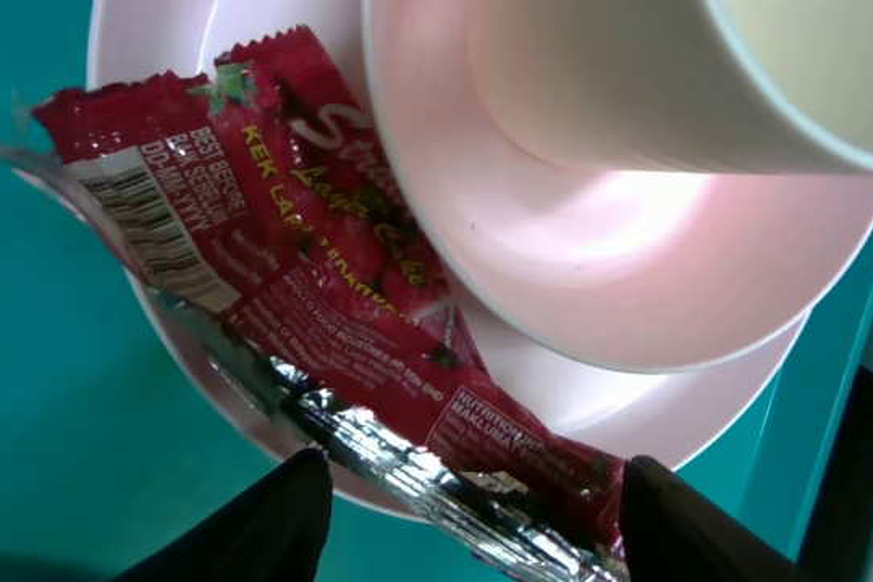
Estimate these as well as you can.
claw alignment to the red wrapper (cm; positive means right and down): [-4.8, -4.9]
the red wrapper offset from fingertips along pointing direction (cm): 3.3
